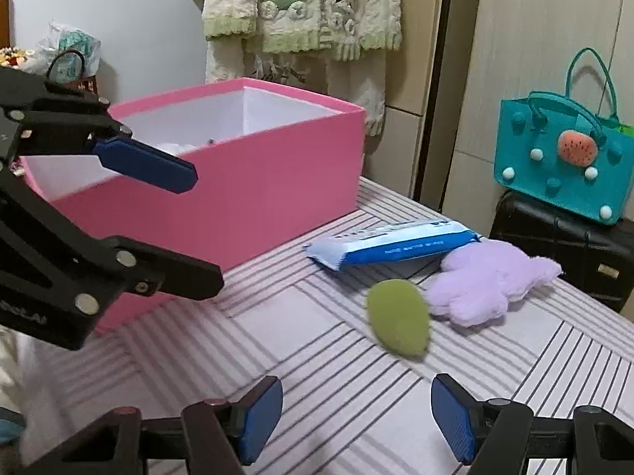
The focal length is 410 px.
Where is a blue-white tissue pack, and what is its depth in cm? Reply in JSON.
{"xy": [402, 241], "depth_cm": 30.3}
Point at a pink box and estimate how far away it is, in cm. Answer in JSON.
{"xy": [279, 172], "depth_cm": 30.8}
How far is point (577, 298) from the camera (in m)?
0.335
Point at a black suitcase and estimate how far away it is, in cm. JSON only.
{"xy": [603, 259], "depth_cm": 71.6}
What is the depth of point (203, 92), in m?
0.410
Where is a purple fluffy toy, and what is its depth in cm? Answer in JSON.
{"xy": [482, 276], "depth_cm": 28.9}
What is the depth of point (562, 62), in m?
0.751
